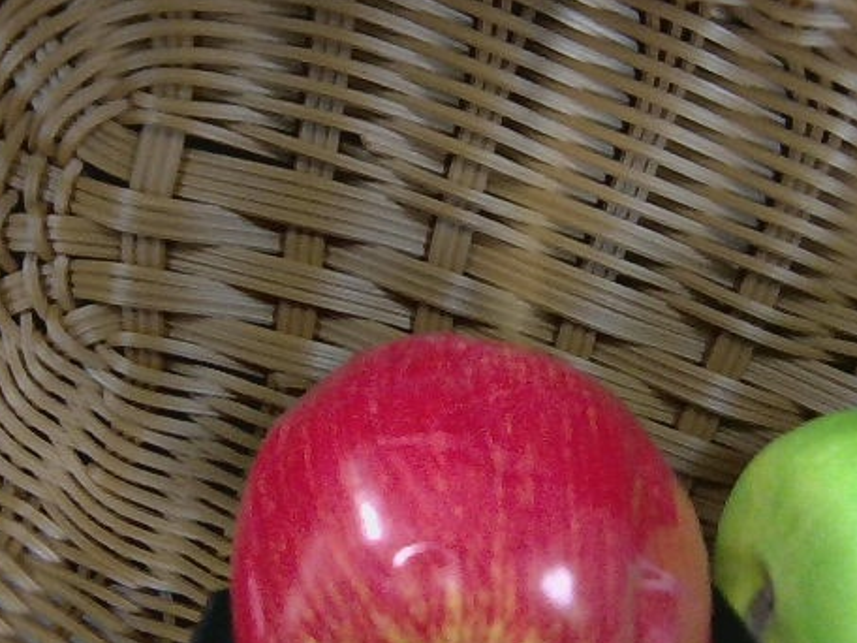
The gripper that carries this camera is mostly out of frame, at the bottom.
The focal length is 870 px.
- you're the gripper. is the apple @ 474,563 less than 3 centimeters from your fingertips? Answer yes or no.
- No
